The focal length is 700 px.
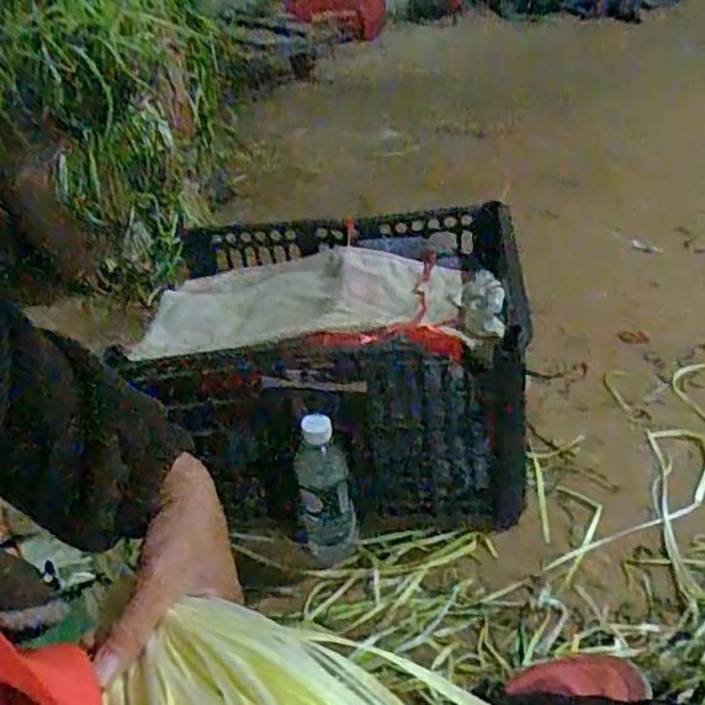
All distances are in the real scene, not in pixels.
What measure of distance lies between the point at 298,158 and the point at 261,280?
1369mm

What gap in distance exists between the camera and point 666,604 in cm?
76.9

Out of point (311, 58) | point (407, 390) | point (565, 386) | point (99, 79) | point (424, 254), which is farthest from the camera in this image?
point (311, 58)

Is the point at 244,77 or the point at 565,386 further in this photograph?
the point at 244,77

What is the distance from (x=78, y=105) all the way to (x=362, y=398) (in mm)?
921

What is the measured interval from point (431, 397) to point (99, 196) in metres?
0.953

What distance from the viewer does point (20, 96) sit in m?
1.319

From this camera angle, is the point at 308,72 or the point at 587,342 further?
the point at 308,72

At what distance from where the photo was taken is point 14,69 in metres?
1.293

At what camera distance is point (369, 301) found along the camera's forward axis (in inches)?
36.54

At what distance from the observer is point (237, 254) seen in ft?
3.451

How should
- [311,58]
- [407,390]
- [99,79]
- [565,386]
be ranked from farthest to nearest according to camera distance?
[311,58], [99,79], [565,386], [407,390]

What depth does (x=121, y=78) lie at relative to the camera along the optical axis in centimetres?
135.7

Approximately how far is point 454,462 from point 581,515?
179 mm

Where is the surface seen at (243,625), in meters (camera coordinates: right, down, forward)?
(-0.054, 0.136, 0.350)

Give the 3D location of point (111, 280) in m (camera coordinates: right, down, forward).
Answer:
(-0.510, -0.153, 1.489)

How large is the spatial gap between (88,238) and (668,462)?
1162 millimetres

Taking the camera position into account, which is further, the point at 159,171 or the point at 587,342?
the point at 159,171

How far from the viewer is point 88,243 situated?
1.457 metres

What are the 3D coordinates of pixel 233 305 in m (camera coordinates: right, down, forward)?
(-0.161, -0.064, 0.950)

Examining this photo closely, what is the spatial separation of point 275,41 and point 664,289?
6.155 feet

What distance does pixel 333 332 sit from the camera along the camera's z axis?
0.803 metres

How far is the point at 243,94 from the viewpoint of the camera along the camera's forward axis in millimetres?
2180
